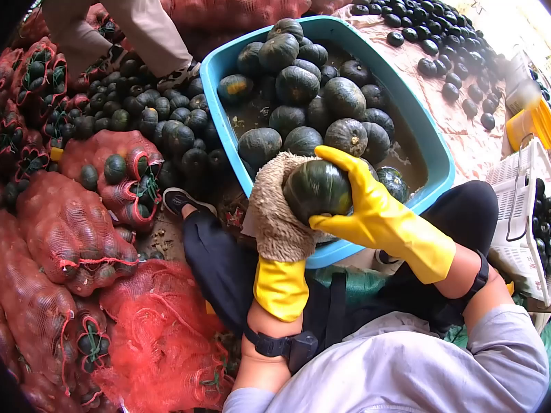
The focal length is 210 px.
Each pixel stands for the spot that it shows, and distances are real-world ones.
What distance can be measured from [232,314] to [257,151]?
289mm

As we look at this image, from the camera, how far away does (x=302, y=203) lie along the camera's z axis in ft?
0.851

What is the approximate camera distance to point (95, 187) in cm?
55.2

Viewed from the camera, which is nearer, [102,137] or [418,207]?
[418,207]

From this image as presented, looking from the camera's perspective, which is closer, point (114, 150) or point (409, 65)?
point (114, 150)

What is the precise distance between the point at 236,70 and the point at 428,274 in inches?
23.90

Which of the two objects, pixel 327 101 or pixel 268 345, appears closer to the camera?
pixel 268 345

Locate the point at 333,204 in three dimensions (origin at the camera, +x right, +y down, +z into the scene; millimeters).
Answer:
(68, -2, 244)

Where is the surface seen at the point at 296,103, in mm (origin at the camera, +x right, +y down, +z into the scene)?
(42, -220, 413)

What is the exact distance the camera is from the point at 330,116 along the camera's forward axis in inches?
14.50

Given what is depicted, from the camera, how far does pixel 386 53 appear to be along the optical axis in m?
0.687

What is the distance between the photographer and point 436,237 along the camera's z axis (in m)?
0.219

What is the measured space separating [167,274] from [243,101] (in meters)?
0.636

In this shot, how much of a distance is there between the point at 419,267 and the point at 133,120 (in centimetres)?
95.0

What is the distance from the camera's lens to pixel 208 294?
1.049ft

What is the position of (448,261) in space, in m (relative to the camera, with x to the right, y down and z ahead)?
(0.227, 0.075, 0.204)

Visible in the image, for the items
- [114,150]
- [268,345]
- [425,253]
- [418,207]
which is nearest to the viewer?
[425,253]

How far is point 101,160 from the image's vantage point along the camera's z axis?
1.847 feet

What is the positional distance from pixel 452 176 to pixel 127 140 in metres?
0.981

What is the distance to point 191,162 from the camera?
24.56 inches

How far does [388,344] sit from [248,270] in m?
0.233

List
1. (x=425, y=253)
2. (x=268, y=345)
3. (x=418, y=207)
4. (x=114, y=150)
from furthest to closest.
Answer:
(x=114, y=150) > (x=418, y=207) > (x=268, y=345) > (x=425, y=253)

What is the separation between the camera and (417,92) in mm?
662
